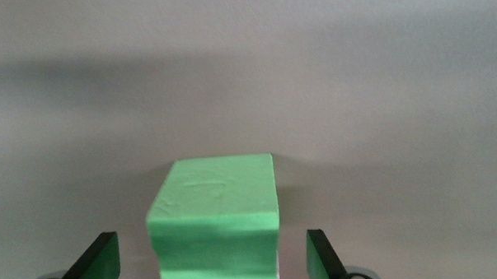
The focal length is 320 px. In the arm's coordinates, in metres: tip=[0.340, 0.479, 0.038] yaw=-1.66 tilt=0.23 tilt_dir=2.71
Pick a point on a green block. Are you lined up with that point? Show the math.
Green block: at (214, 241)
Going straight down, the gripper lands at: (214, 234)
Offset right in the image ≈ 0.005 m
Offset up in the image ≈ 0.023 m (measured in the arm's xy plane; from this camera angle, the point appears below the landing spot)
Image right, in the arm's axes = (cos(yaw), sin(yaw)) = (cos(-1.66), sin(-1.66)) = (-0.089, -0.996)
Image up, in the arm's axes = (-sin(yaw), cos(yaw)) = (0.996, -0.089)
Move = offset right · image right + offset up · image up = 0.005 · (-0.089, -0.996) + 0.023 · (0.996, -0.089) = (0.022, -0.007) m
New position = tip + move = (0.340, 0.479) + (0.022, -0.007) = (0.362, 0.472) m
Length of the move = √(0.022² + (-0.007)²) = 0.023 m
Lined up (within 0.02 m)? 0.023 ≥ 0.02, so no
